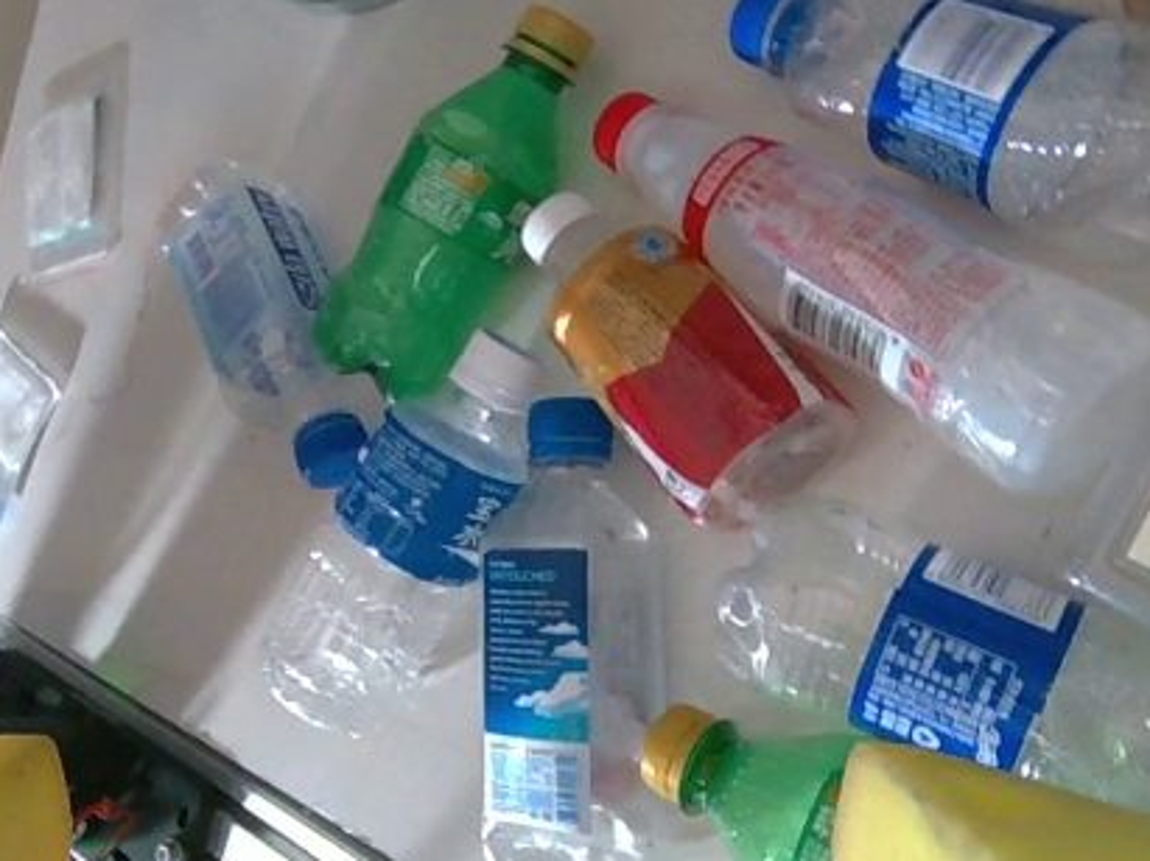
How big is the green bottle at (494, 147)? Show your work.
Real span ≈ 15.2 cm
Edge pixels: (374, 370), (564, 18)
Span in pixels = √((564 - 374)² + (370 - 18)²) = 400 px
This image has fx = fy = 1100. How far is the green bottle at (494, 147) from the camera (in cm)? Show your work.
Distance = focal length × real span / span in pixels = 1100 × 15.2 / 400 = 41.8 cm
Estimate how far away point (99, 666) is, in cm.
59.2
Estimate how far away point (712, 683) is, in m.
0.378
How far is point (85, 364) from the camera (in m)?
0.642
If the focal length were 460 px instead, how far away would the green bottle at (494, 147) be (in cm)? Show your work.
Distance = focal length × real span / span in pixels = 460 × 15.2 / 400 = 17.5 cm
